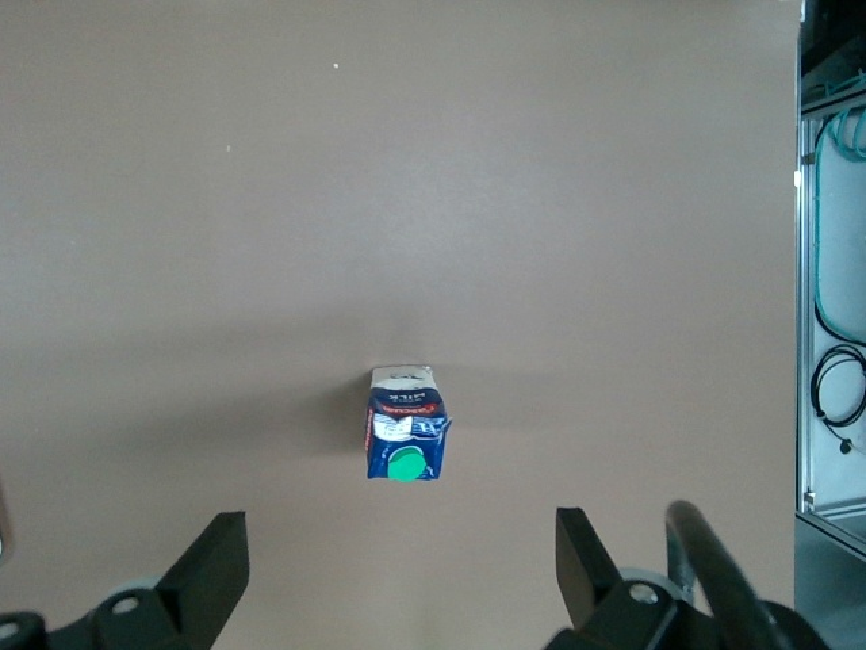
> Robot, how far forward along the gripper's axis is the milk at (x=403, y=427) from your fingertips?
~11.6in
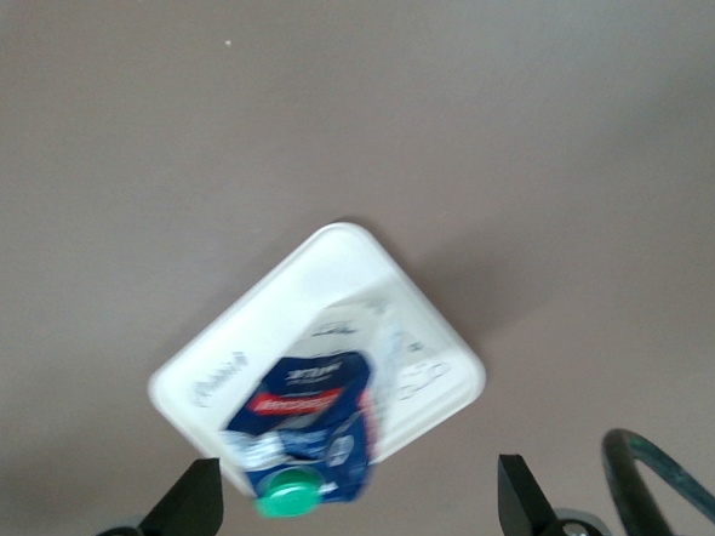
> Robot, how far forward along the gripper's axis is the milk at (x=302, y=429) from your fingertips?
~3.8in
